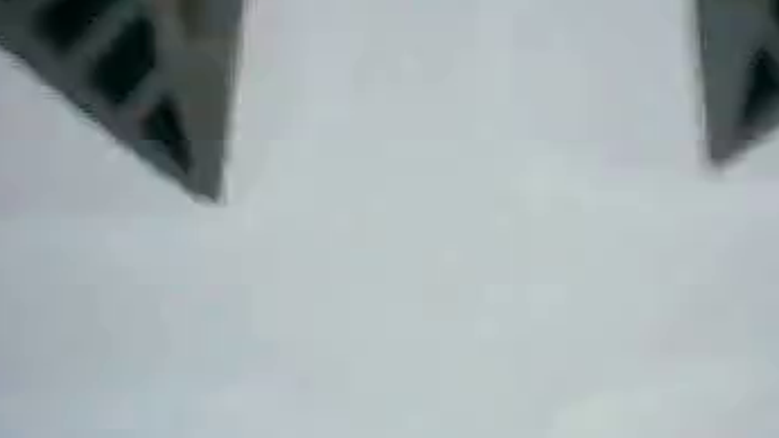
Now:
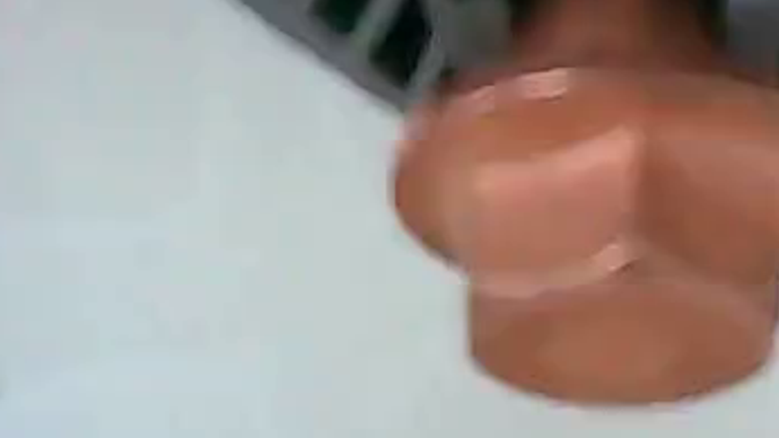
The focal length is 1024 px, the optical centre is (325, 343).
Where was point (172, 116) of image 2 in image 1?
out of view
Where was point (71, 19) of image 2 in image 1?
out of view
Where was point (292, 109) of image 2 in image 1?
out of view
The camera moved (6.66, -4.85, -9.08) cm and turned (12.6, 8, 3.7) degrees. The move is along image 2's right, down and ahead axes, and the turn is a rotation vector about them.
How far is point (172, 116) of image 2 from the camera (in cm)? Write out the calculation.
Match in image 1: out of view, so can't triangulate
Estimated depth: about 31.8 cm
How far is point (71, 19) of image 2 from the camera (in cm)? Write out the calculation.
Match in image 1: out of view, so can't triangulate
Estimated depth: about 31.8 cm
